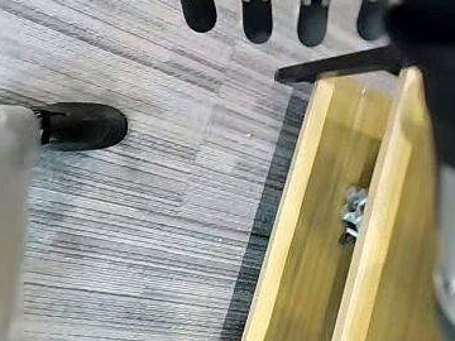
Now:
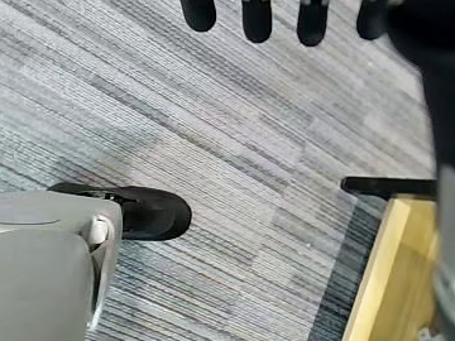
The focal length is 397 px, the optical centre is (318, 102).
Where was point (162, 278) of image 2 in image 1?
[110, 180]
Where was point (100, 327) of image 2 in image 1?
[58, 228]
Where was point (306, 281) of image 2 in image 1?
[250, 165]
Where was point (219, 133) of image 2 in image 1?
[140, 43]
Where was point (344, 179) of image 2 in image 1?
[277, 72]
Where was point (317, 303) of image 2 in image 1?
[262, 183]
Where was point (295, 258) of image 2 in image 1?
[236, 148]
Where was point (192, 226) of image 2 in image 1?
[131, 132]
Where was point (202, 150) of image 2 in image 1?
[127, 61]
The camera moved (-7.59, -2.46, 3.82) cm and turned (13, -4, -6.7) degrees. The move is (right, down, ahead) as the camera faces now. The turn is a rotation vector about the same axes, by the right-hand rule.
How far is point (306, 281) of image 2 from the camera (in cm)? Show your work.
In image 1: (250, 165)
Lens distortion: small
Corrected for the turn = (250, 165) rotated by (-13, 4, 6.7) degrees = (262, 254)
Shift in x = 262 - 306 = -44 px
Pixels from centre = 262 - 318 = -56 px
Depth = (focal length * move right - pixels from centre * move ahead) / shift = (397 * (-7.59) - (-56) * 3.82) / (-44) = (-3013.23 - (-213.92)) / (-44) = -2799.31 / (-44) = 63.6 cm
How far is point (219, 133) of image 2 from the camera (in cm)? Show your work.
In image 1: (140, 43)
Lens distortion: small
Corrected for the turn = (140, 43) rotated by (-13, 4, 6.7) degrees = (177, 116)
Shift in x = 177 - 219 = -42 px
Pixels from centre = 177 - 318 = -141 px
Depth = (focal length * move right - pixels from centre * move ahead) / shift = (397 * (-7.59) - (-141) * 3.82) / (-42) = (-3013.23 - (-538.62)) / (-42) = -2474.61 / (-42) = 58.9 cm
